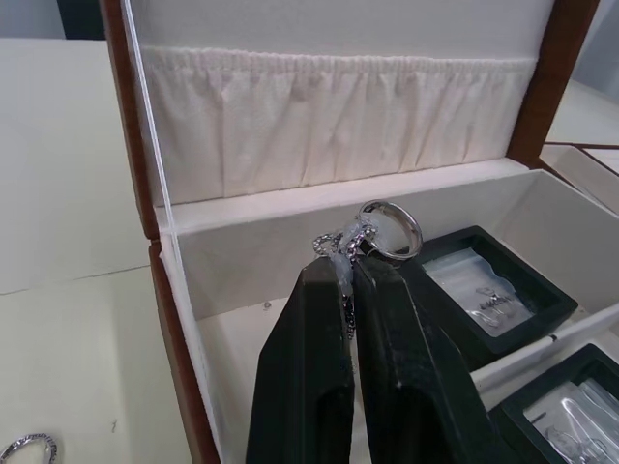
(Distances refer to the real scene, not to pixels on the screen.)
how far is it the spot at <383, 352> to the spot at <461, 145> Answer: 18.7 cm
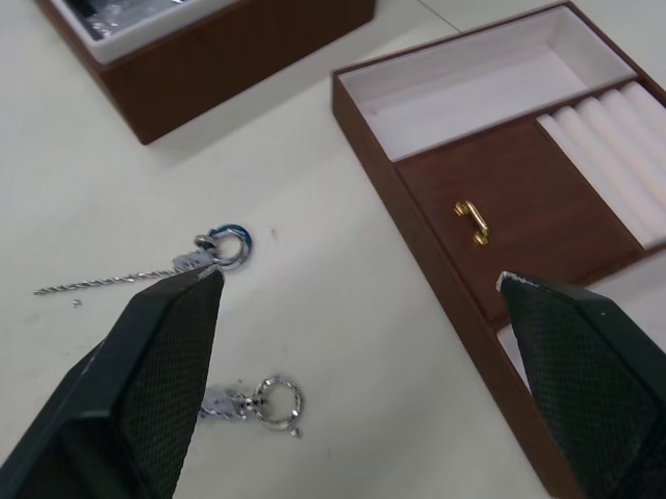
how far is it the pin at <224, 246> to the tray at <490, 198> Answer: 12.6 cm
